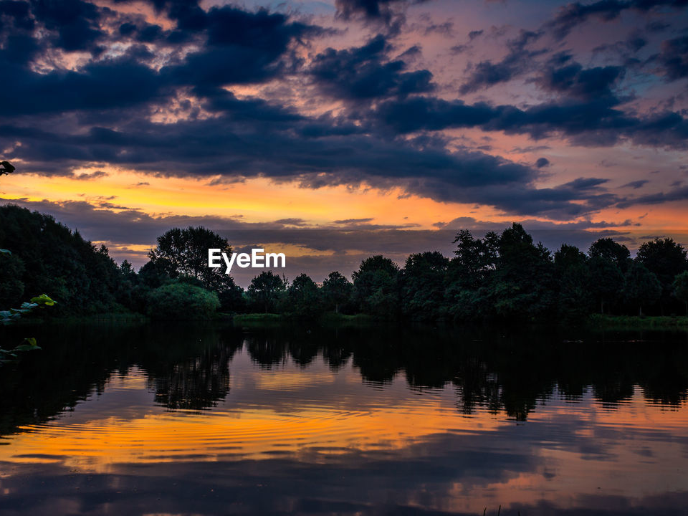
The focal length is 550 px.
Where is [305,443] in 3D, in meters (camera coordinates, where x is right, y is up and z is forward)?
(-0.82, -3.92, 11.66)

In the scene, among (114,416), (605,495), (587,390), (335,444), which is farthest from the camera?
(587,390)

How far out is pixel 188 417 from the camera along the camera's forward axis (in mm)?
14131

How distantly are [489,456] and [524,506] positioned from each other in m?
2.58

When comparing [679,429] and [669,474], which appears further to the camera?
[679,429]

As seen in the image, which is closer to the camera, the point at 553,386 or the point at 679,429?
the point at 679,429

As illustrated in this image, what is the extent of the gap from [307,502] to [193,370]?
17.2m

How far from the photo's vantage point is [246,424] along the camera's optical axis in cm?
1345

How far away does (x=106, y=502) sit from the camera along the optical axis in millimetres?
7823

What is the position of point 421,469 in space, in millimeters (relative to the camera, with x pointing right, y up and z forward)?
(1380, -3783, 9903)

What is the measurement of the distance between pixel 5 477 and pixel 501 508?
7.72 m

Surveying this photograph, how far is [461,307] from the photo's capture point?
78.8 metres

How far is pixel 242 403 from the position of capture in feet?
53.6

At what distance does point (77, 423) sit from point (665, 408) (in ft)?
52.1

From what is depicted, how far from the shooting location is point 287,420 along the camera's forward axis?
1414cm

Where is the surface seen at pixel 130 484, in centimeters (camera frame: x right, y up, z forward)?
(-337, -358, 864)

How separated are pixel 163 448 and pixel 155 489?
2.61 m

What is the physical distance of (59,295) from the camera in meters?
68.1

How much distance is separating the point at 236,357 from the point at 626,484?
2391cm

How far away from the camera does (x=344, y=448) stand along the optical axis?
1131cm

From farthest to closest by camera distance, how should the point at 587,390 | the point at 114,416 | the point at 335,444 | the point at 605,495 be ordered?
1. the point at 587,390
2. the point at 114,416
3. the point at 335,444
4. the point at 605,495

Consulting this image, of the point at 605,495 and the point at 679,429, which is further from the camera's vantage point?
the point at 679,429

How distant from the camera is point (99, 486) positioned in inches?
334
